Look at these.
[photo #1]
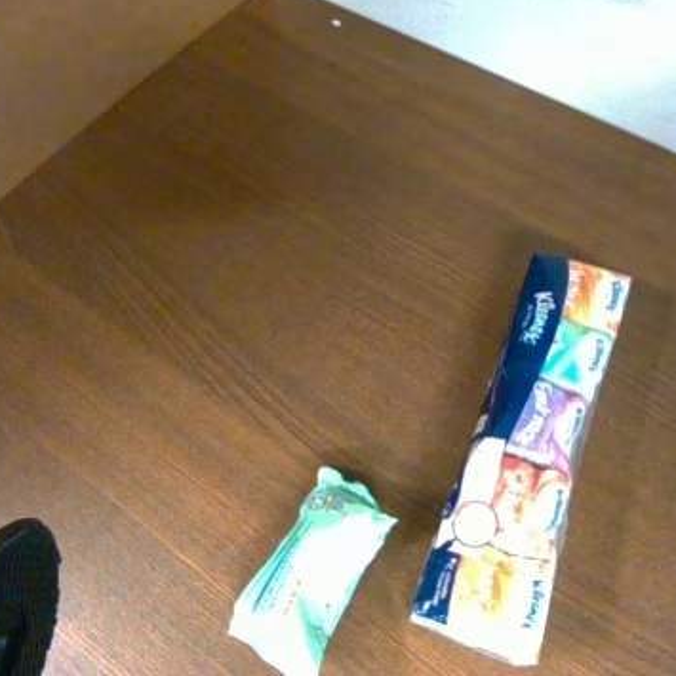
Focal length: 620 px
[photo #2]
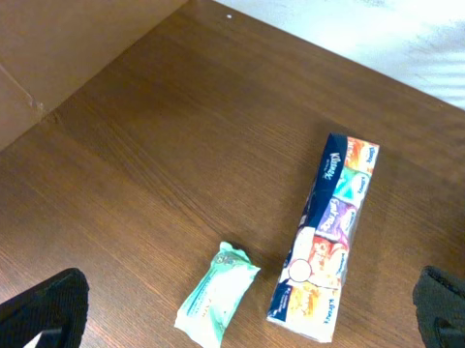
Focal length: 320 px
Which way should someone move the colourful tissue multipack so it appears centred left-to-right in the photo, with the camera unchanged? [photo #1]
left
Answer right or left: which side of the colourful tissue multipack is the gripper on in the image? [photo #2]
left
